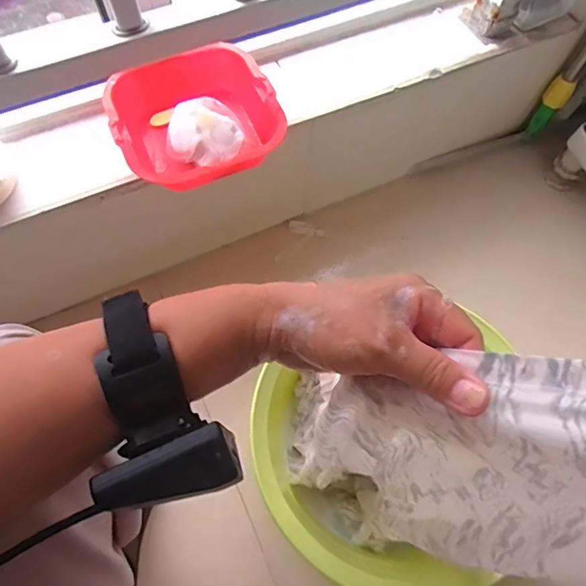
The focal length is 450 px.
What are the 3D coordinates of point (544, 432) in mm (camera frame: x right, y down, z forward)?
(116, 64, 209)

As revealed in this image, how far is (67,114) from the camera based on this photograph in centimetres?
55.2

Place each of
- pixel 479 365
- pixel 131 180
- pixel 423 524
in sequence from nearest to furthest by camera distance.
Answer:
pixel 479 365, pixel 423 524, pixel 131 180

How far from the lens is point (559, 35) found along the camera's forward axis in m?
0.669

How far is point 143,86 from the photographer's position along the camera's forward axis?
553 mm

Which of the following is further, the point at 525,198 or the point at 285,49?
the point at 525,198

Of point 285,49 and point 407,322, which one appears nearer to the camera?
point 407,322

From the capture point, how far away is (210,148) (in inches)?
20.73

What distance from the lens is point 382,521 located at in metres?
0.489

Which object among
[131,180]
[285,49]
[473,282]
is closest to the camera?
[131,180]

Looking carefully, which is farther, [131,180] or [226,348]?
[131,180]

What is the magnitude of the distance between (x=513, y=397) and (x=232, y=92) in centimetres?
50.5

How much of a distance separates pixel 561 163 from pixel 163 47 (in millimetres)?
698

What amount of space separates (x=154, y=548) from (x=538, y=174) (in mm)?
881

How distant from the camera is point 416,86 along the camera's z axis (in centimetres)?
62.9

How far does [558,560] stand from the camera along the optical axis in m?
0.275

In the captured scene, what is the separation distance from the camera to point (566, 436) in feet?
0.672

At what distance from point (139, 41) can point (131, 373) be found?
0.362 metres

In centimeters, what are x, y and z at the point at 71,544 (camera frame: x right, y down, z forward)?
(-14.3, 16.3, 29.4)

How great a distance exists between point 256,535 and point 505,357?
1.606ft

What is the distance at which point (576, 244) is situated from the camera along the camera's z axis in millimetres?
824

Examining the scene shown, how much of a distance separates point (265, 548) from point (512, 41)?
2.564ft

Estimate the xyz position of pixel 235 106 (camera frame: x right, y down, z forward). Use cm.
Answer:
(-7.6, -24.3, 59.1)
